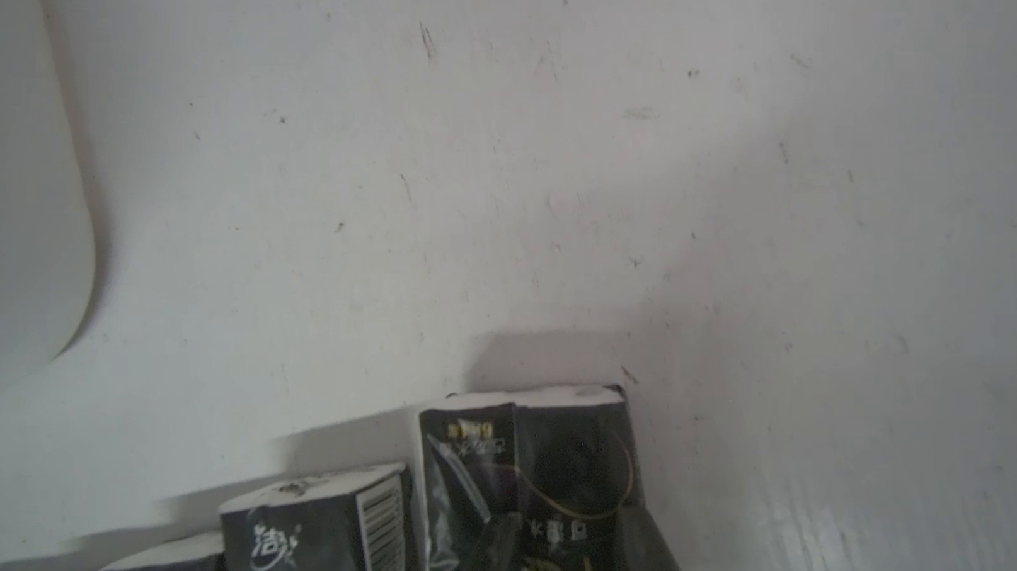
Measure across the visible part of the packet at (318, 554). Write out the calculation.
Physical size ≈ 4.1 cm
Edges: (225, 555), (406, 554)
Apparent size = √((406 − 225)² + (555 − 554)²) = 181 px
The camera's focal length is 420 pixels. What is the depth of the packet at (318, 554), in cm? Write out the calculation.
Distance from the camera = focal length × physical size ÷ apparent size = 420 × 4.1 ÷ 181 = 9.5 cm
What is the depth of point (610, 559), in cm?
8.2
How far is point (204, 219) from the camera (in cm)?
13.8
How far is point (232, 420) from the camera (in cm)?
13.4
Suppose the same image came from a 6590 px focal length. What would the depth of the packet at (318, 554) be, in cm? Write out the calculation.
Distance from the camera = focal length × physical size ÷ apparent size = 6590 × 4.1 ÷ 181 = 149.3 cm
